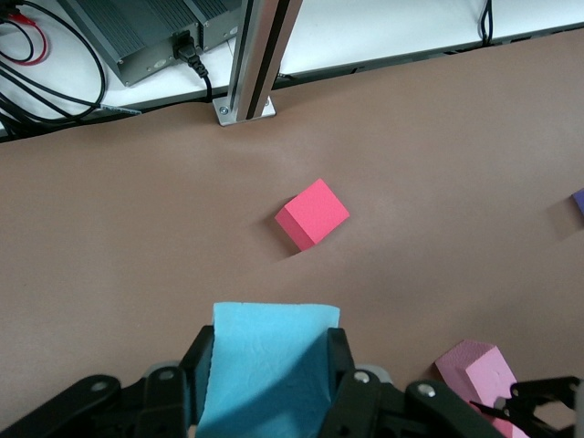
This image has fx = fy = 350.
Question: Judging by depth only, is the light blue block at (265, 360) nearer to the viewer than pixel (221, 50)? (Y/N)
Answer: Y

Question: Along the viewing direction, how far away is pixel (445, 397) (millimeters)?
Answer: Close to 104 mm.

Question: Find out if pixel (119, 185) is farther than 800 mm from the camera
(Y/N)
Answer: N

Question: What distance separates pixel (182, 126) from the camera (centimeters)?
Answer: Roughly 46.5 cm from the viewpoint.

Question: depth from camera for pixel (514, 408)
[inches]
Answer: Depth: 13.8 in.

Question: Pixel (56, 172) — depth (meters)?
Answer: Approximately 0.417 m.

